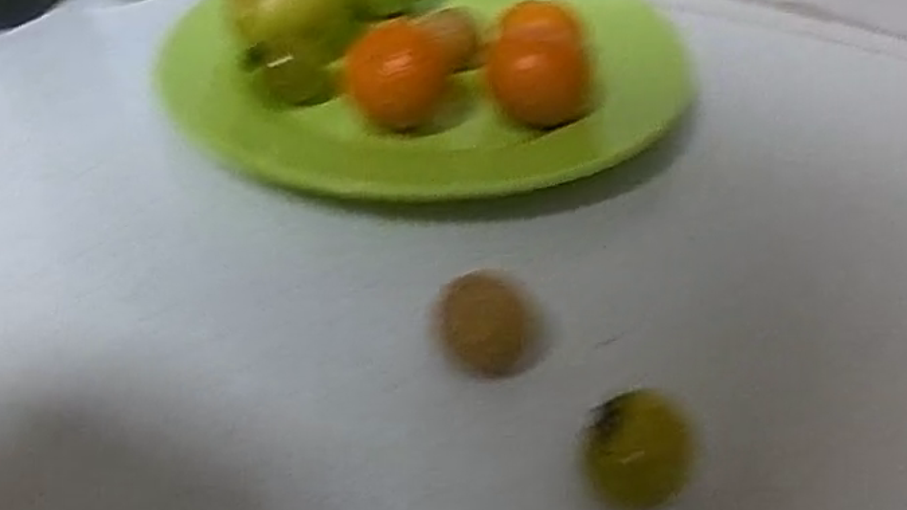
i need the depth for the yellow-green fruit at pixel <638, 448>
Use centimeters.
Looks like 18.6 cm.
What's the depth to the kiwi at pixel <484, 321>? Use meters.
Looks like 0.223 m.
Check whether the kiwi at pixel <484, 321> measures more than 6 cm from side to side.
no
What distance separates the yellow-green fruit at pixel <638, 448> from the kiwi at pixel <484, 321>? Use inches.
Close to 2.3 in.
